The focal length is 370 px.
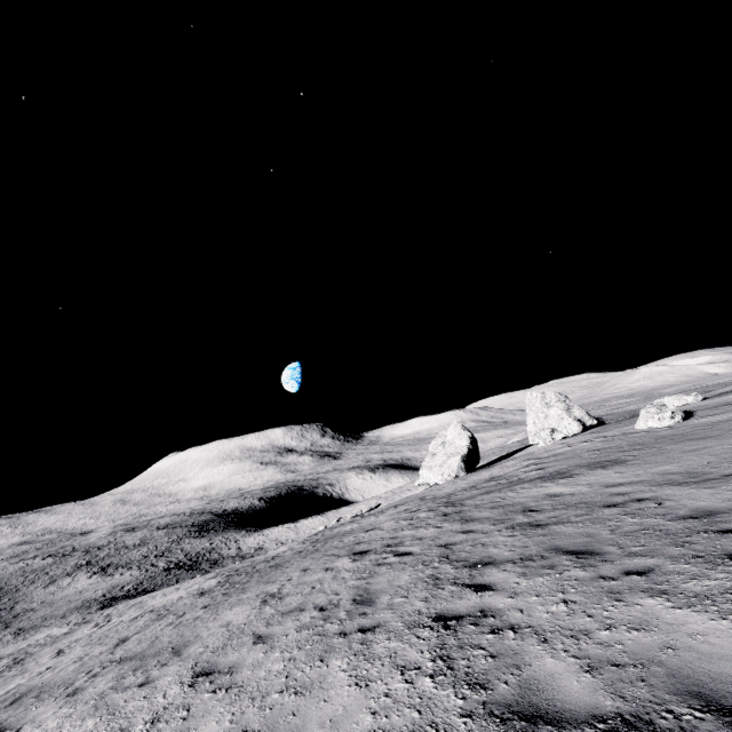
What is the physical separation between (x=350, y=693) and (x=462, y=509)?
32.6 ft

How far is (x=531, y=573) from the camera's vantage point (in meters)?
6.21

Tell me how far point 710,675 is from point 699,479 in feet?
25.1

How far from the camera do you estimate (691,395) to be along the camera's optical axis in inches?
1255

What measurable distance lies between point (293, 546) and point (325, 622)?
17.7 metres

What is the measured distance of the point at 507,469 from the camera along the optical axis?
22.9m

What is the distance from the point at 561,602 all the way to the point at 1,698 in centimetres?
1339

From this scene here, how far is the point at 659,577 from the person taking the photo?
498 centimetres

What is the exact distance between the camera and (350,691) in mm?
4371

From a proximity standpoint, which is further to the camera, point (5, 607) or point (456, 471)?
point (5, 607)

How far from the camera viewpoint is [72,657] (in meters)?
11.4

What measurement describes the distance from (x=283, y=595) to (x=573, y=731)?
25.9ft

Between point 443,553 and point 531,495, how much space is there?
17.2 ft

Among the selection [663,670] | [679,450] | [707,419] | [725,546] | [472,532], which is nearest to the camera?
[663,670]

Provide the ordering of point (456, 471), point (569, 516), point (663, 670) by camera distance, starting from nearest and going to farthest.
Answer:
point (663, 670)
point (569, 516)
point (456, 471)

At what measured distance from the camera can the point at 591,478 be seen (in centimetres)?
1218

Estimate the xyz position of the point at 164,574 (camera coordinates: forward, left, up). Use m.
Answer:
(55.31, 30.51, -31.55)

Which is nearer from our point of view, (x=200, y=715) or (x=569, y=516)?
(x=200, y=715)

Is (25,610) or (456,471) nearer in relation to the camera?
(456,471)

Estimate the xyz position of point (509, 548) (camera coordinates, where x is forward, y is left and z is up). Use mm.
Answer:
(7805, -3061, -3890)

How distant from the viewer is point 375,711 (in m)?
3.89

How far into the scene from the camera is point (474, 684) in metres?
3.90

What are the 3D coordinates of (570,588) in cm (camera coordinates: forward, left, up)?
(533, -297, -324)
